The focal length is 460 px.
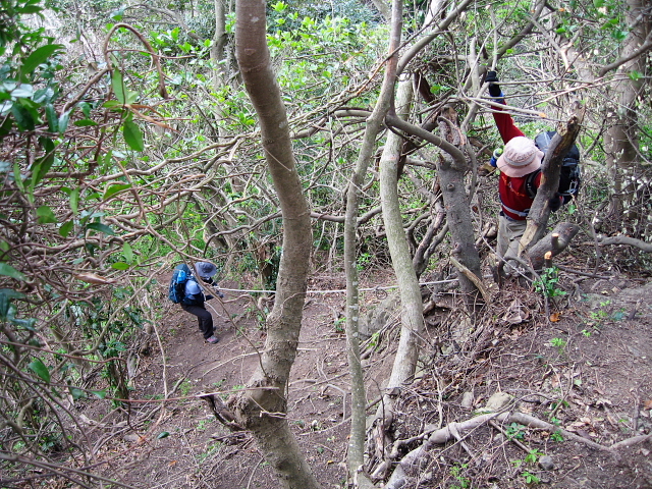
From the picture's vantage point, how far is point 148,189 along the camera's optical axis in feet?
7.61

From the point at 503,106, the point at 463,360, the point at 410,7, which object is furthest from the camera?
the point at 410,7

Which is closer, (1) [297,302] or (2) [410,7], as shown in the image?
(1) [297,302]

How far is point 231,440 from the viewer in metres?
4.50

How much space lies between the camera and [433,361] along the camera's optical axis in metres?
4.38

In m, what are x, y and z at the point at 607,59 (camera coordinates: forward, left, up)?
(4.67, -2.86, 1.88)

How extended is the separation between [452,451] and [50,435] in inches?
177

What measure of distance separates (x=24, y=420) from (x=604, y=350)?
5440 mm

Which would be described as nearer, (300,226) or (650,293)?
(300,226)

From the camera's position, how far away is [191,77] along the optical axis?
198 inches

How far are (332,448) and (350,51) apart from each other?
164 inches

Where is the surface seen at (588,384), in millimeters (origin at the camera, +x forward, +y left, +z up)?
(3311, -1887, -1008)

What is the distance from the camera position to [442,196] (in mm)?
4828

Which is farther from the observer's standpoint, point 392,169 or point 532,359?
point 392,169

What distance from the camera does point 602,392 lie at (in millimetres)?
3232

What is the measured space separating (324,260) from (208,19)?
7.24 meters

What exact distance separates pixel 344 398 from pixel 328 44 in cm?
376

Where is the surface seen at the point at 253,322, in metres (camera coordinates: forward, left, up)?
(8.30, 1.31, -1.41)

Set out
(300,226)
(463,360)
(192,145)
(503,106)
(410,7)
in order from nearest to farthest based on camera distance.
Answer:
(300,226)
(503,106)
(463,360)
(192,145)
(410,7)

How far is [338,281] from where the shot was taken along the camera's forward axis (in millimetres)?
7996

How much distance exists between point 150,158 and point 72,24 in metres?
4.52

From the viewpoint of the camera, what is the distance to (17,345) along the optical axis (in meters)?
1.58

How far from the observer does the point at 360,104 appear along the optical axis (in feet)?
16.4
